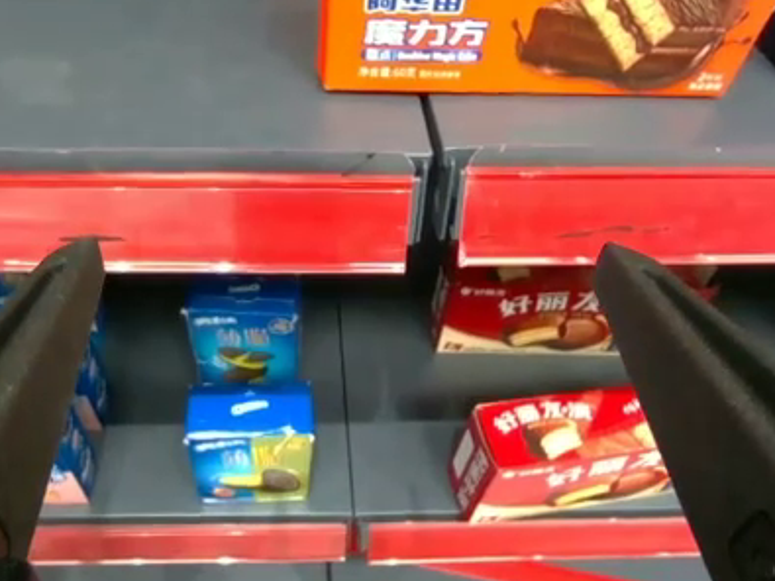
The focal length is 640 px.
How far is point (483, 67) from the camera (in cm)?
27.3
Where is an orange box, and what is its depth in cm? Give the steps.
Pixel: (469, 8)
Edge pixels: (322, 11), (772, 11)
Apparent size = 772 - 322 = 450 px
True size ~ 17.9 cm
Distance from the camera = focal length * true size / apparent size = 640 * 17.9 / 450 = 25.5 cm
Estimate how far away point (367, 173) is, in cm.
25.8
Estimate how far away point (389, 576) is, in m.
0.61
